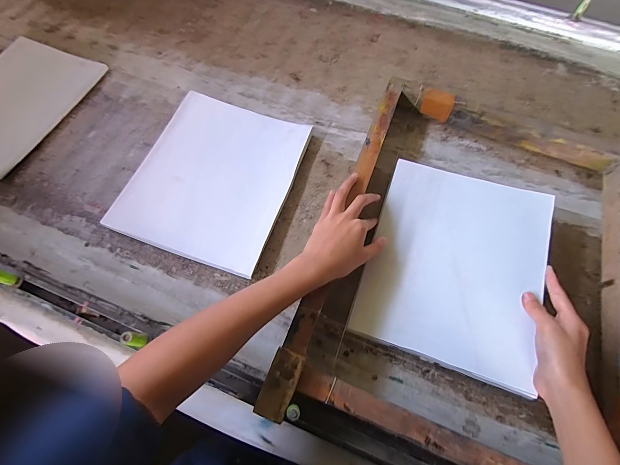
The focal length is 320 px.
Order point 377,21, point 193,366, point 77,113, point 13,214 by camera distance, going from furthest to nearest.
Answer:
point 377,21, point 77,113, point 13,214, point 193,366

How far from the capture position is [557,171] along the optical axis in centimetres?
54.5

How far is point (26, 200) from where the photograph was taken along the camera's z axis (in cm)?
48.1

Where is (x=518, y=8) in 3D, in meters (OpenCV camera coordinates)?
(0.432, -0.466, 0.670)

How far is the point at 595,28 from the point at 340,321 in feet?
2.586

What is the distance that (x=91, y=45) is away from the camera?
2.000ft

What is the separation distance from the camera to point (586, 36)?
0.669m

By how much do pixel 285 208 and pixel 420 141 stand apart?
0.266 meters

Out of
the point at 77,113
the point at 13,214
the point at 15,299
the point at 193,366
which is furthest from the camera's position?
the point at 77,113

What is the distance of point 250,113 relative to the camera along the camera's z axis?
538mm

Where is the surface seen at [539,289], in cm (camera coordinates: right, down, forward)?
(28.5, 7.0, 41.3)

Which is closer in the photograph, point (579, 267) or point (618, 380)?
point (618, 380)

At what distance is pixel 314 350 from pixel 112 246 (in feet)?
1.048

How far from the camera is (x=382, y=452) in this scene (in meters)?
0.354

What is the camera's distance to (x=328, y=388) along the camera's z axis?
35.8 cm

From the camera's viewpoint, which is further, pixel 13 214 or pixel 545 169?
pixel 545 169

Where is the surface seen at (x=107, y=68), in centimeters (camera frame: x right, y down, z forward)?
(-37.9, -30.6, 58.6)

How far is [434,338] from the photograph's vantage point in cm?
40.8

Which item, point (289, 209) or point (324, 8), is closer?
point (289, 209)

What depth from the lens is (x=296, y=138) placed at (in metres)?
0.524

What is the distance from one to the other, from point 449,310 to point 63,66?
75.8cm

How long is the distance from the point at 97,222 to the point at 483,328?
54.8 centimetres

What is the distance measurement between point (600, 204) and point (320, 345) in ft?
1.608
